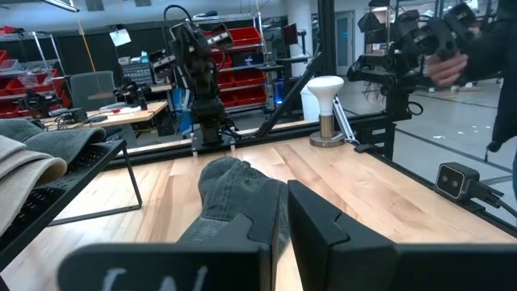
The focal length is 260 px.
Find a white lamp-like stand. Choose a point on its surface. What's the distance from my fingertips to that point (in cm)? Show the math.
Where the fingertips would meet: pixel (285, 194), depth ≈ 11.0 cm
White lamp-like stand: pixel (324, 86), depth ≈ 64.1 cm
Forward = object depth - fingertip depth = 64.1 - 11.0 = 53.1 cm
Right of the fingertips ≈ 14.6 cm
Down from the fingertips ≈ -17.2 cm
Total distance = sqrt(forward^2 + right^2 + down^2) = sqrt(53.1^2 + 14.6^2 + (-17.2)^2) = 57.7 cm
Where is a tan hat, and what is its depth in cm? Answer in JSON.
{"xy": [29, 168], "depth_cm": 21.1}
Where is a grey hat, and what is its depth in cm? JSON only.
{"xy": [61, 144], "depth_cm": 34.4}
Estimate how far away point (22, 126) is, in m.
0.36
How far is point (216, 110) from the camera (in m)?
0.71
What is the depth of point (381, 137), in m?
0.85
